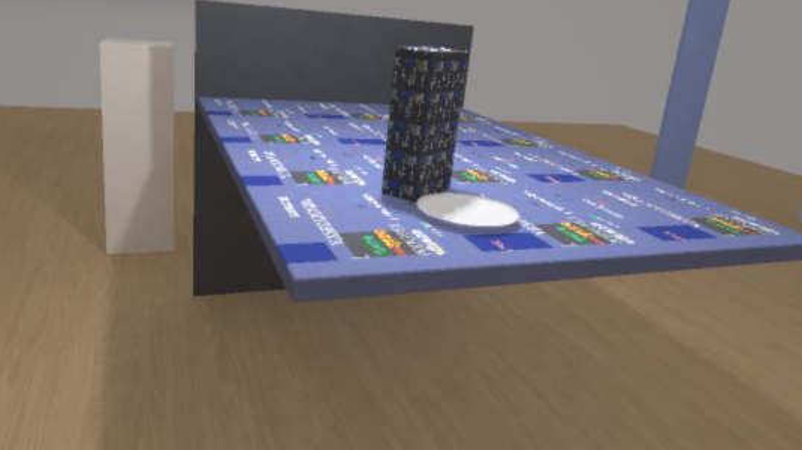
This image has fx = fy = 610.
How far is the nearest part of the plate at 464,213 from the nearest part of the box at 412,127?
12 millimeters
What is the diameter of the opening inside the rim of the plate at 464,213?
153 millimeters
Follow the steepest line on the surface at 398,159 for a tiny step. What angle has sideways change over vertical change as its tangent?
0°
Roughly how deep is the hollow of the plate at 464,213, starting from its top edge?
11 millimeters
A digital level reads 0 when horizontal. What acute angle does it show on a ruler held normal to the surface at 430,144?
1°
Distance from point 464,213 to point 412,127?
157 millimeters
